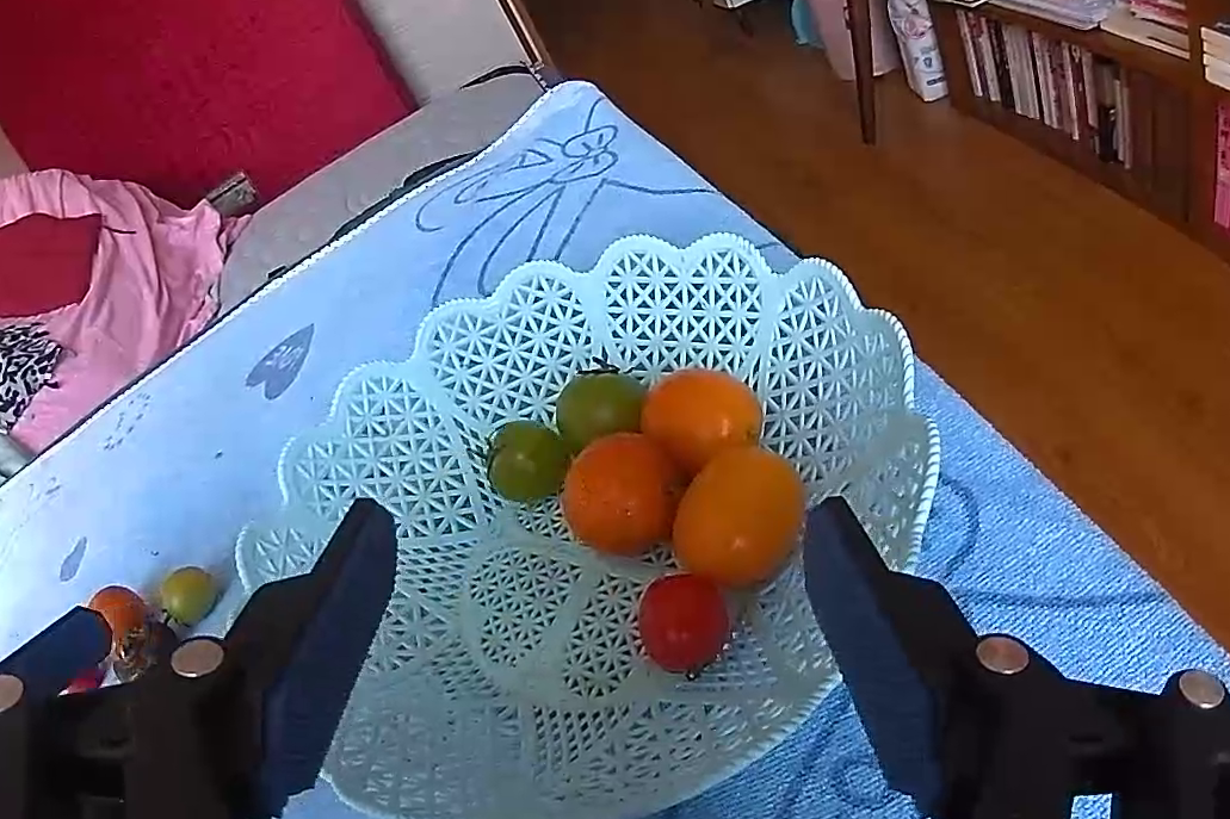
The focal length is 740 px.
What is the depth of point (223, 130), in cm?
280.5
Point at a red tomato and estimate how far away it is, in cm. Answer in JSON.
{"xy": [684, 622], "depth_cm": 18.2}
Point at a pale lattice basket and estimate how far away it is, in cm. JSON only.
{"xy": [505, 708], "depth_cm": 19.8}
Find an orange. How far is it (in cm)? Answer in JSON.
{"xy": [743, 509], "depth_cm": 19.5}
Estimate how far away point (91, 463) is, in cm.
50.8
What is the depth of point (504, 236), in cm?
43.8
